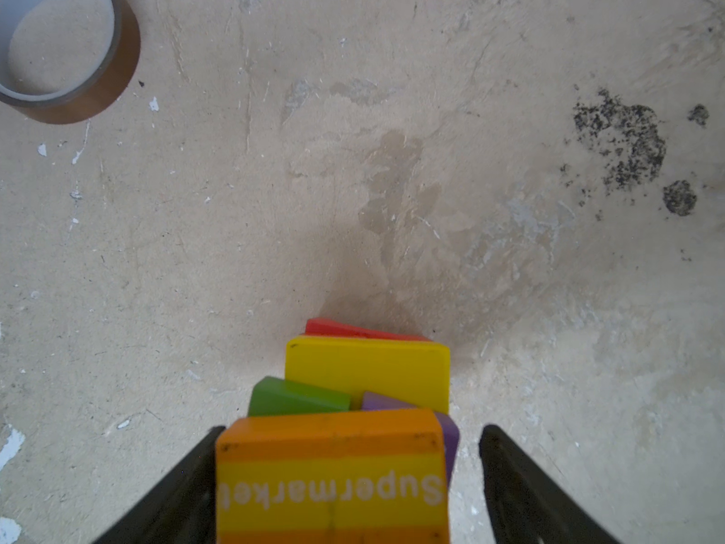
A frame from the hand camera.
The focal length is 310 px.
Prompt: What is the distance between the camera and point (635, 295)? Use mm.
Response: about 170 mm

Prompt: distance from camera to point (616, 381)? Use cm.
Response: about 16.5 cm

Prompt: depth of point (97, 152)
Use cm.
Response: about 17.8 cm

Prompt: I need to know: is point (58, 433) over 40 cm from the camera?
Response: no

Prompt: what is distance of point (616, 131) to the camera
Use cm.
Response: about 18.0 cm

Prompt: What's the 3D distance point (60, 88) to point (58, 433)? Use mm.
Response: about 190 mm

